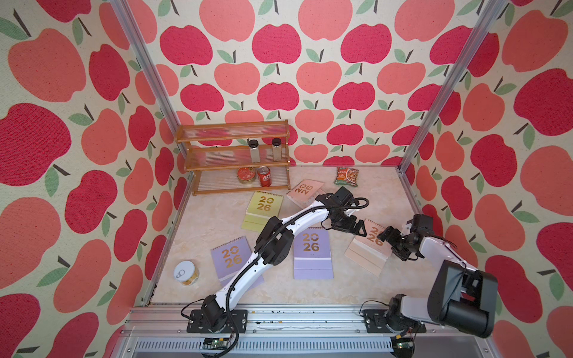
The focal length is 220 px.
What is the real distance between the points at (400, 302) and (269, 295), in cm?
43.7
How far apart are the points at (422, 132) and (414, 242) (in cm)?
65.0
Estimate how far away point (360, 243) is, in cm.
92.3
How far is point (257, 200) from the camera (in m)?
1.07
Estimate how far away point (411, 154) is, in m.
1.18
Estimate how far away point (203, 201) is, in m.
1.09
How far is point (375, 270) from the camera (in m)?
0.86
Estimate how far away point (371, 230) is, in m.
0.96
